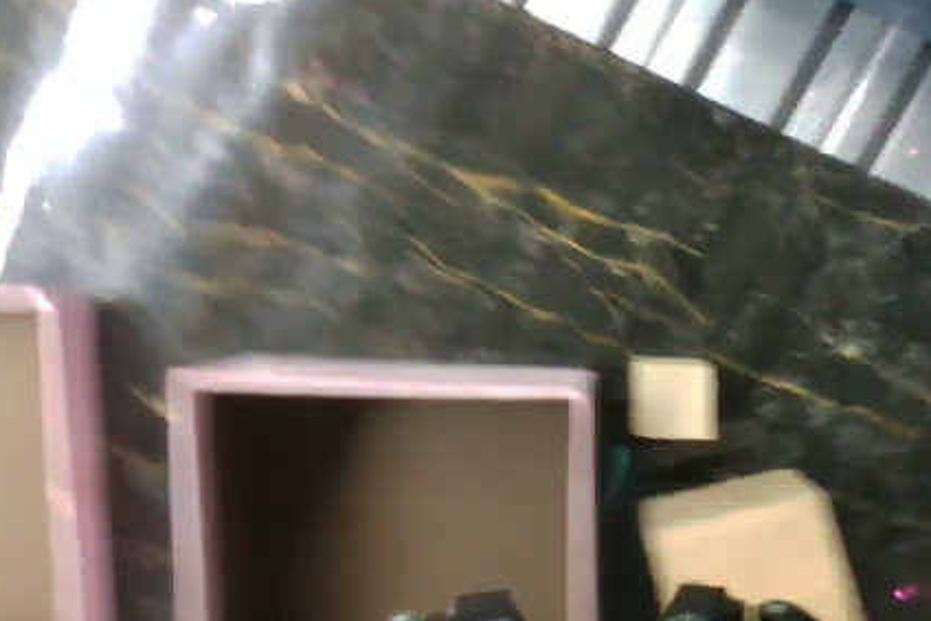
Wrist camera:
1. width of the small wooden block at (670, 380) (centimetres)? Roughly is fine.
I'd say 3 cm.
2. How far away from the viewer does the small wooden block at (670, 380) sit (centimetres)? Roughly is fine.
About 40 cm.
